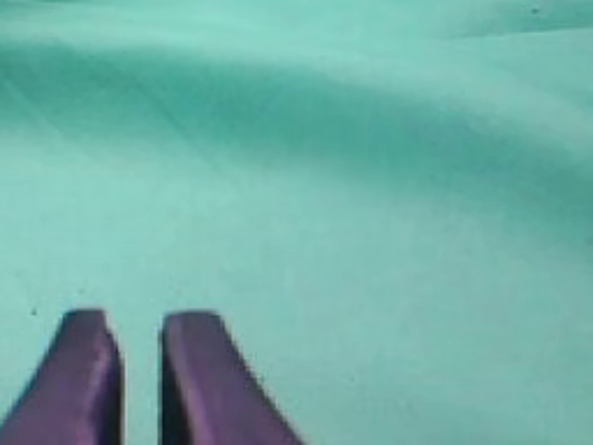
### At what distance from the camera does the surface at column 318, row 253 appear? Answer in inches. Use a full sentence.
The z-distance from the camera to the surface at column 318, row 253 is 12.3 in.

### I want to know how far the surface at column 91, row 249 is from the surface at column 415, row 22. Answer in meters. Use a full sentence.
The straight-line distance between the surface at column 91, row 249 and the surface at column 415, row 22 is 0.152 m.

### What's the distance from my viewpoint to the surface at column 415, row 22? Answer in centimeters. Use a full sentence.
The distance from the camera to the surface at column 415, row 22 is 39.8 cm.

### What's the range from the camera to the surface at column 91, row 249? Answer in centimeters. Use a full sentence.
In camera coordinates, the surface at column 91, row 249 has a depth of 30.9 cm.

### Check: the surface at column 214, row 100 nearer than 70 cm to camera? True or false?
true

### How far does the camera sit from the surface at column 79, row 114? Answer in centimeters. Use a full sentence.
The z-distance from the camera to the surface at column 79, row 114 is 34.6 cm.

